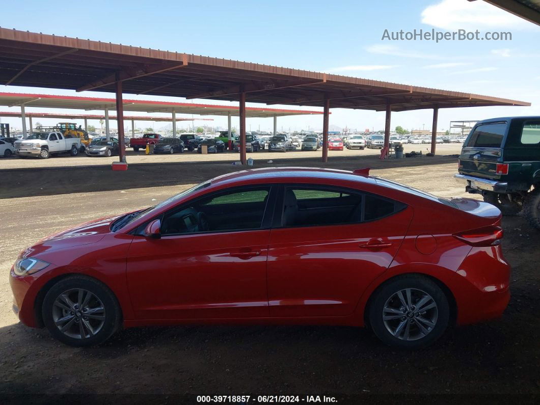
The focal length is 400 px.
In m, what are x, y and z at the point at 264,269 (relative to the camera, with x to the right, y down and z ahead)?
(-0.05, 0.57, 3.43)

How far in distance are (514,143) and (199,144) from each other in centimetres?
3606

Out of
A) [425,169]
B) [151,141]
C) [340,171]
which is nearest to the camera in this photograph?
[340,171]

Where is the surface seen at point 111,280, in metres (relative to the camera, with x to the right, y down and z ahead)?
(-1.41, 0.70, 3.54)

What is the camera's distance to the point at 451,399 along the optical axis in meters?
2.92

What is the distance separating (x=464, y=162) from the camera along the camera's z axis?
889 centimetres

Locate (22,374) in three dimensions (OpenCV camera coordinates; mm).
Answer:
(-2035, 1412, 3278)

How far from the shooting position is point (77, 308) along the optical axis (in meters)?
3.63

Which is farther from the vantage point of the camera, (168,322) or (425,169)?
(425,169)

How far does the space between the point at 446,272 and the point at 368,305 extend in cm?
72

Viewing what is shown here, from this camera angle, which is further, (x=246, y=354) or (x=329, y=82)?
(x=329, y=82)

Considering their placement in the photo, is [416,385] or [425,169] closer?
[416,385]

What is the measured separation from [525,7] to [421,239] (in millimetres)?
7122

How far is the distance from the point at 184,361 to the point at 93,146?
32.2 m

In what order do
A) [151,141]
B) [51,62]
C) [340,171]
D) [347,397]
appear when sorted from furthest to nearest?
[151,141] → [51,62] → [340,171] → [347,397]

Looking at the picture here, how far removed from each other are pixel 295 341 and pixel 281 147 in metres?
38.8

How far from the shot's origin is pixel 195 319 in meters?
3.59

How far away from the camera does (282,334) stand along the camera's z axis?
393 cm

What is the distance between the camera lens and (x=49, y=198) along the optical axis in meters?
12.3

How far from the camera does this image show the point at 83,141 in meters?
40.9

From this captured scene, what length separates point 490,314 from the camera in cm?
354

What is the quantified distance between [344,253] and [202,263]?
123 cm

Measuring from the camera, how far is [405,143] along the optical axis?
251 ft
